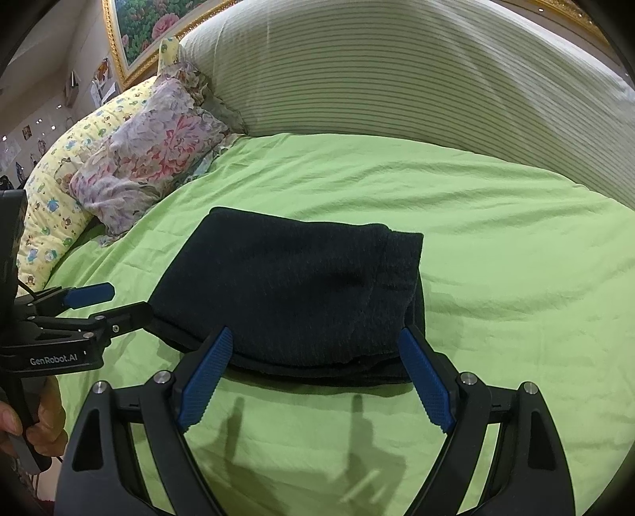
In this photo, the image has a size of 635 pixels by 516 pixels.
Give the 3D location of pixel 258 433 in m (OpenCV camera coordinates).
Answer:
(-0.047, 0.139, 0.162)

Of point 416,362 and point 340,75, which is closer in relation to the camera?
point 416,362

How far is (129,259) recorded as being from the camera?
1.097 ft

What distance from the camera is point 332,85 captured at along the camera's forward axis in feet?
1.151

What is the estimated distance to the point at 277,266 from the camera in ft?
0.622

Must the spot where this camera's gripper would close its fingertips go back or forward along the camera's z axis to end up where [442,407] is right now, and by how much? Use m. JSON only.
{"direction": "back", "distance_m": 0.062}

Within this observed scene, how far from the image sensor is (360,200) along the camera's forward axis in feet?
1.025

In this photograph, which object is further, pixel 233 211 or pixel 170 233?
pixel 170 233

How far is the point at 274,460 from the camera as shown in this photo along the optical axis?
0.146 m

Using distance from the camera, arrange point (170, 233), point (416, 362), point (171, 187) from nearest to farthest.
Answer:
point (416, 362), point (170, 233), point (171, 187)

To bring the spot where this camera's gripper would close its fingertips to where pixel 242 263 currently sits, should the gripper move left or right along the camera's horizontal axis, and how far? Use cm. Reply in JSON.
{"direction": "left", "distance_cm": 6.2}

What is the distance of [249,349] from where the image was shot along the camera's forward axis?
6.35 inches

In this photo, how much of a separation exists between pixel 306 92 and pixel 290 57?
3.19 inches

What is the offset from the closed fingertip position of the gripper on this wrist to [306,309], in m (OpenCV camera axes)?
(-0.007, -0.004, 0.041)

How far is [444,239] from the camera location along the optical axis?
0.833ft

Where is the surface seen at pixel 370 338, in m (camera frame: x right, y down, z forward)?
(0.034, 0.046, 0.143)

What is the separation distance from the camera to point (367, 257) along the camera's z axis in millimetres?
176

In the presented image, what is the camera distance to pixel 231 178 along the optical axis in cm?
41.2

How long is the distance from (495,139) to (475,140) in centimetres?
3.6

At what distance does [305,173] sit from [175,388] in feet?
1.161

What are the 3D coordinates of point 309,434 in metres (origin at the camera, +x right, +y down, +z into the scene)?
(-0.005, 0.135, 0.158)

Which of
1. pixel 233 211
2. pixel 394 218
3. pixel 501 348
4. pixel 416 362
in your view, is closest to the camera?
pixel 416 362

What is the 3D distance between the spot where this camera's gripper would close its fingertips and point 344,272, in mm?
57

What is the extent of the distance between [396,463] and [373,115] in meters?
0.472

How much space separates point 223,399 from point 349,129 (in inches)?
17.86

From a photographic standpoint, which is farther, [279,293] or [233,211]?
[233,211]

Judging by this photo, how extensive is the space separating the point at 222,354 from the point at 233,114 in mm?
563
